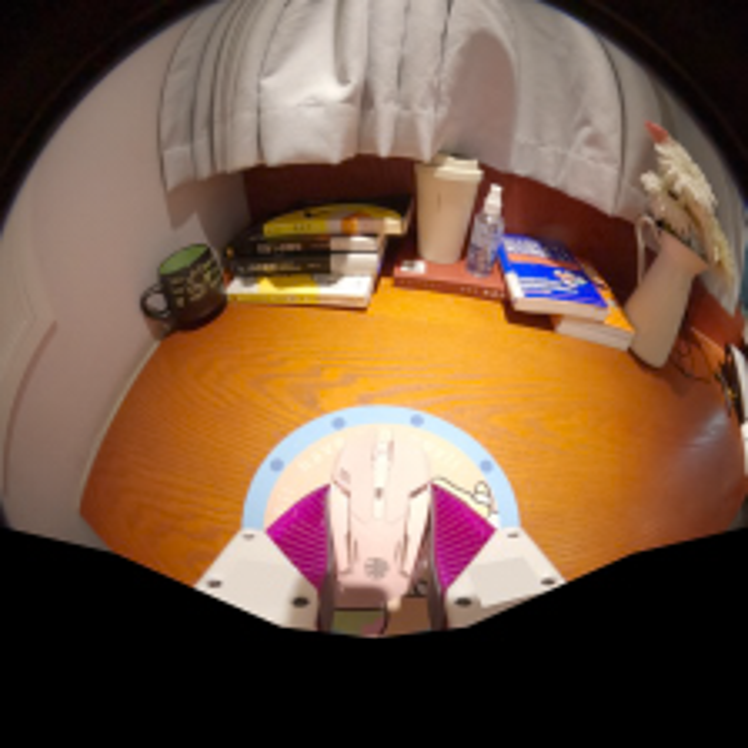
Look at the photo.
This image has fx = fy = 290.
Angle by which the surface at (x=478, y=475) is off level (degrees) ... 2
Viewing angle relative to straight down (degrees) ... 40
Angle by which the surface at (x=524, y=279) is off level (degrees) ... 9
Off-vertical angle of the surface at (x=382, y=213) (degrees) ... 87
